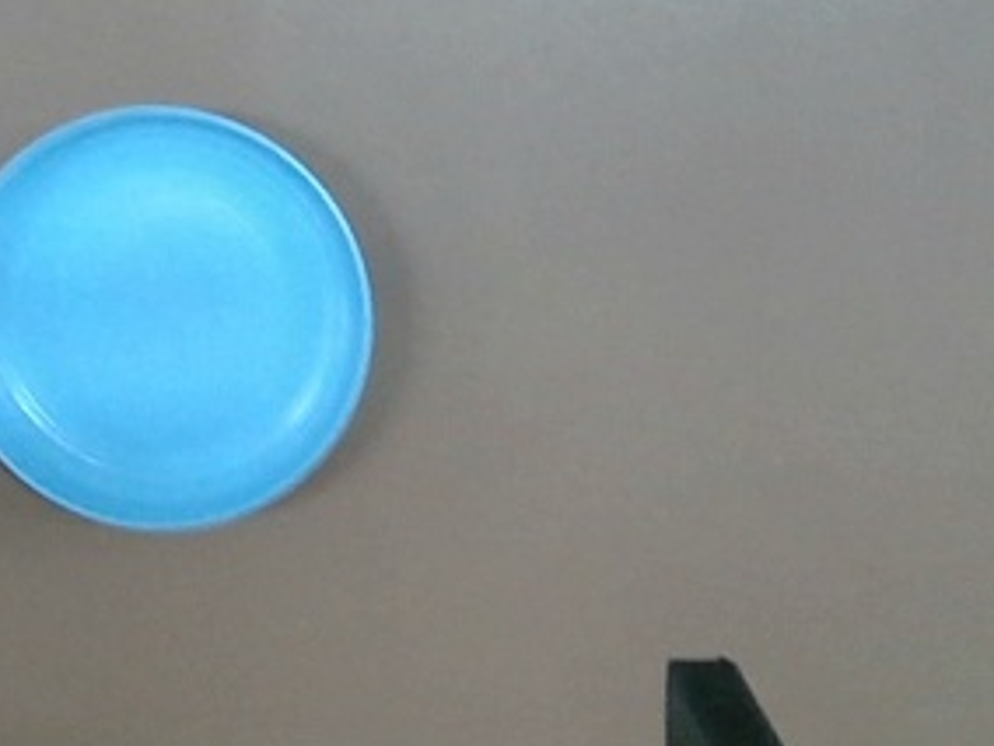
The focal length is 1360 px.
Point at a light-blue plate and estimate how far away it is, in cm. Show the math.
Location: (159, 295)
Edges: (157, 106), (157, 527)
Size in the image = 527 − 106 = 421 px
Actual size ≈ 19.8 cm
Depth = focal length × actual size / size in the image = 1360 × 19.8 / 421 = 64.0 cm
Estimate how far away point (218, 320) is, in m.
0.643
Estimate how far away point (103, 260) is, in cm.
64.1
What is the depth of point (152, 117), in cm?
63.0
